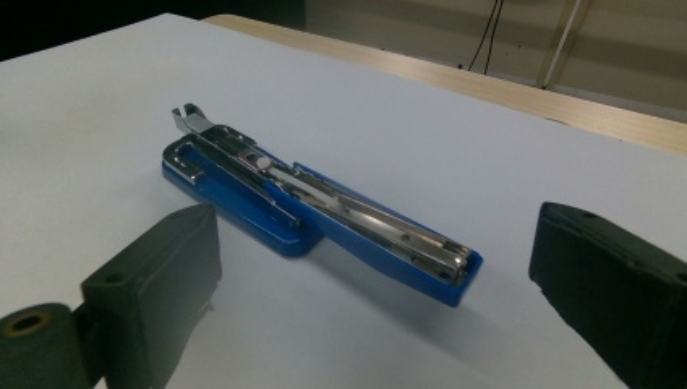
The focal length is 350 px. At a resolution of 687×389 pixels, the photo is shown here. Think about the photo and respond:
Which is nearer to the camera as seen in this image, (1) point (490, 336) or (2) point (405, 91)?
(1) point (490, 336)

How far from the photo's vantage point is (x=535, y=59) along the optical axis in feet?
4.069

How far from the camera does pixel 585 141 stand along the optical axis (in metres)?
0.266

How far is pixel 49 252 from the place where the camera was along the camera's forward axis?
19.8cm

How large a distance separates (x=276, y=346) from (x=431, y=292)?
0.238 ft

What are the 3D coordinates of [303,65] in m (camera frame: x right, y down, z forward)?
(-0.042, -0.138, 0.377)

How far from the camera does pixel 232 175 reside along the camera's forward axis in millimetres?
211

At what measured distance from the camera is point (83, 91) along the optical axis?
343 mm

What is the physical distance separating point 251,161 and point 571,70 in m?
1.375

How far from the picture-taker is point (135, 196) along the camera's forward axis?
230mm

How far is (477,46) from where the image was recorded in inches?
50.87

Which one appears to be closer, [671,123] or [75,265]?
[75,265]

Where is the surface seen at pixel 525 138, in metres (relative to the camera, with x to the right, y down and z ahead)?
(0.141, -0.043, 0.271)

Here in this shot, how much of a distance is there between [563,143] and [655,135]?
11.9 cm

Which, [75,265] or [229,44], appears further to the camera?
[229,44]

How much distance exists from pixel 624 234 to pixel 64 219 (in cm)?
27.2

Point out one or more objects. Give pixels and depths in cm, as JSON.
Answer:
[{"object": "bare metal staple channel", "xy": [324, 190], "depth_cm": 18.3}]

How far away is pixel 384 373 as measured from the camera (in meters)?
0.147
